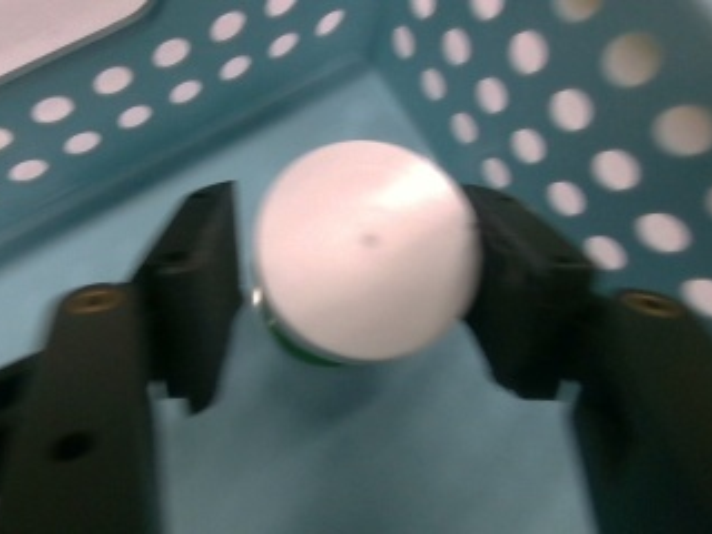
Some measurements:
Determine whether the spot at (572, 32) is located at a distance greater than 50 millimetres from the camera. yes
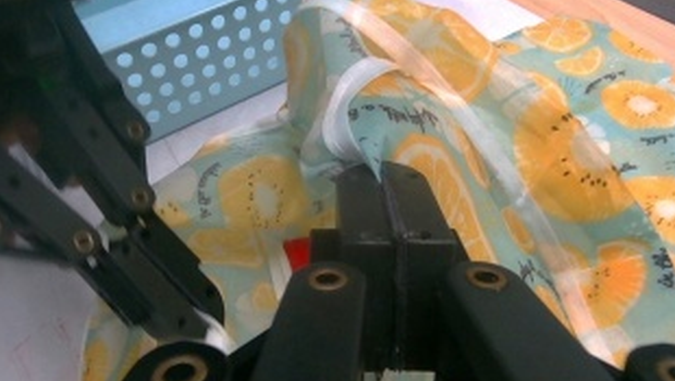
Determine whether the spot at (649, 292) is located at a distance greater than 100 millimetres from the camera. yes
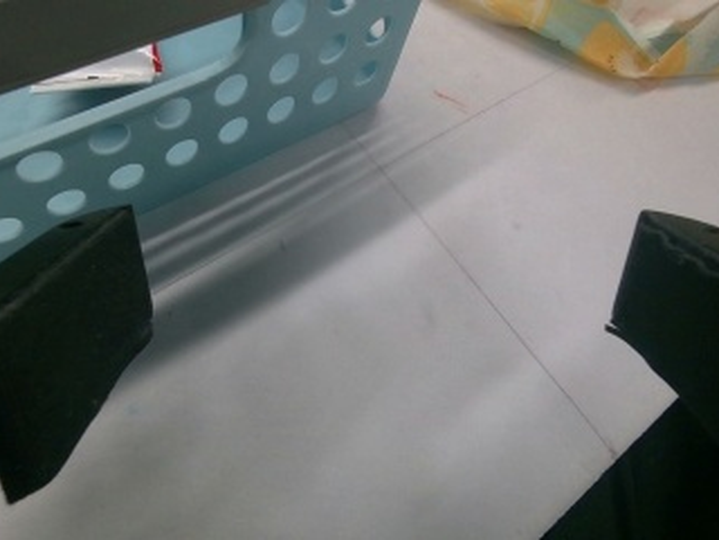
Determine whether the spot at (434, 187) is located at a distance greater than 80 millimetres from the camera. yes
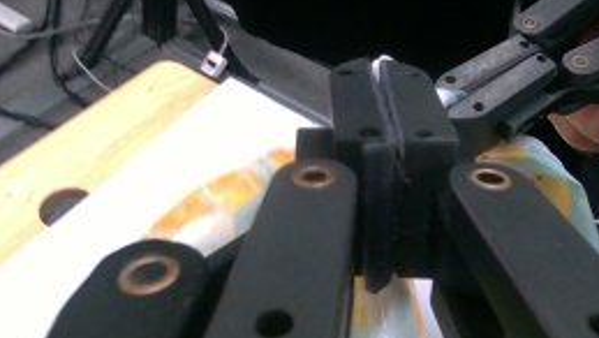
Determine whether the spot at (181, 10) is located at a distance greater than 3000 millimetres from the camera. no
